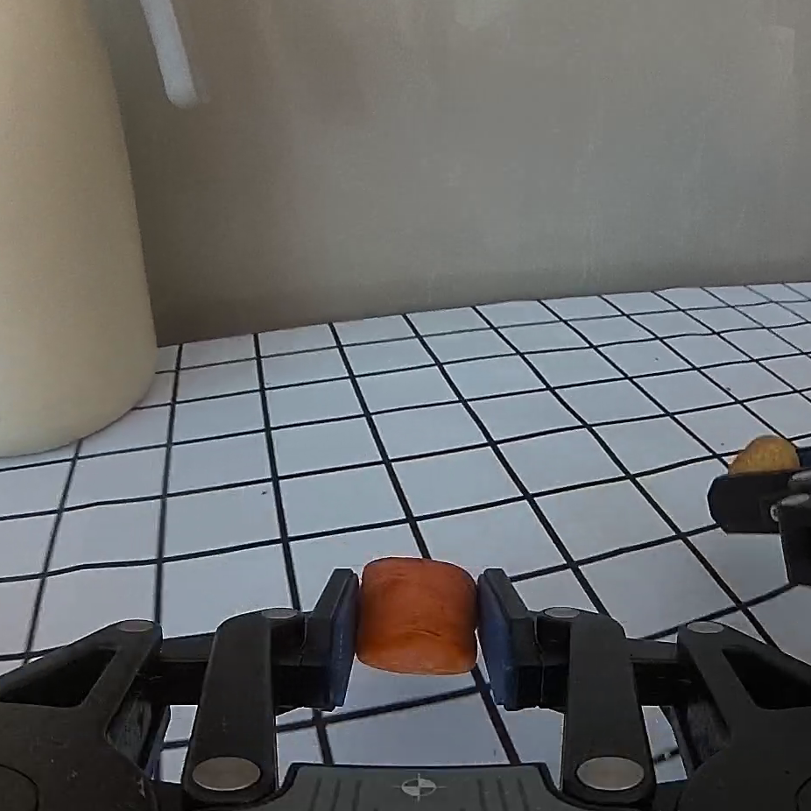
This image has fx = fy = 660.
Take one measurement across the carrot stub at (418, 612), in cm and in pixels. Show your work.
True size ≈ 2.6 cm
Opposite edges: (415, 674), (421, 558)
Size in the image = √((421 - 415)² + (674 - 558)²) = 116 px
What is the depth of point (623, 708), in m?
0.074
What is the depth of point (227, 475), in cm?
27.1
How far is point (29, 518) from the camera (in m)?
0.240
